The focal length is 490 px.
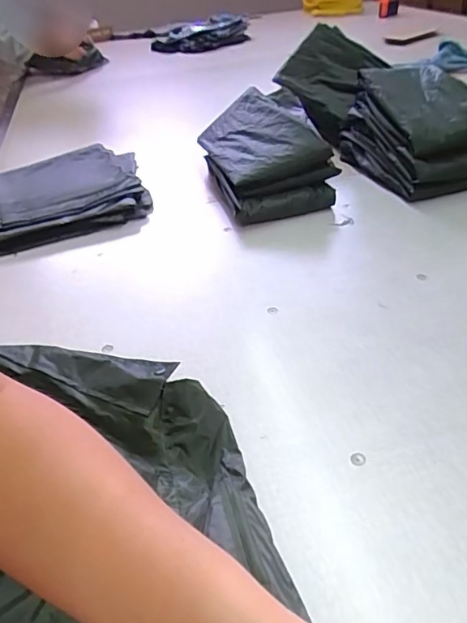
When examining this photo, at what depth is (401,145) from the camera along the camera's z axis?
84.9 cm

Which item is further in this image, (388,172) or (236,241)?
(388,172)

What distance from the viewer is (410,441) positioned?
18.74 inches

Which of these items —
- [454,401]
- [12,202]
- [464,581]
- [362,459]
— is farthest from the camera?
[12,202]

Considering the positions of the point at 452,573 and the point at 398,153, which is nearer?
the point at 452,573

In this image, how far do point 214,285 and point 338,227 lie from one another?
24.6 centimetres

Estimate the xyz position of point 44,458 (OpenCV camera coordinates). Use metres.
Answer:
(-0.094, 0.073, 0.241)

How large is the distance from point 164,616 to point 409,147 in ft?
2.725

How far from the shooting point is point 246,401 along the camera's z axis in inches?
20.82

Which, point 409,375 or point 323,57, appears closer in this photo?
point 409,375

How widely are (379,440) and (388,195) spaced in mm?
558

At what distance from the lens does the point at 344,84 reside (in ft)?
3.642

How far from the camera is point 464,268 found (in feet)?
2.265

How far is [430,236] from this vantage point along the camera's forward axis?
0.762 meters

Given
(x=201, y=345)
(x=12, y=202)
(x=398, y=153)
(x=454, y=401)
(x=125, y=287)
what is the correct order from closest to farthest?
1. (x=454, y=401)
2. (x=201, y=345)
3. (x=125, y=287)
4. (x=398, y=153)
5. (x=12, y=202)

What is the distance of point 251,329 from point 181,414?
0.182 metres

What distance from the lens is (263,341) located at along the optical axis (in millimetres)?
607

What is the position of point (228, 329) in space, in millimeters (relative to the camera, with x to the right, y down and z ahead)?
(-7, 24, 633)

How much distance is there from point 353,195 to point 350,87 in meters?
0.359

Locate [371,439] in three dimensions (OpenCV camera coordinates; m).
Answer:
(0.136, 0.125, 0.477)

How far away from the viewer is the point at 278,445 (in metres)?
0.484

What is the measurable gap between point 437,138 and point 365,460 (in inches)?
25.09

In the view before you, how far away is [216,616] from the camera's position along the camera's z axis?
0.186 m
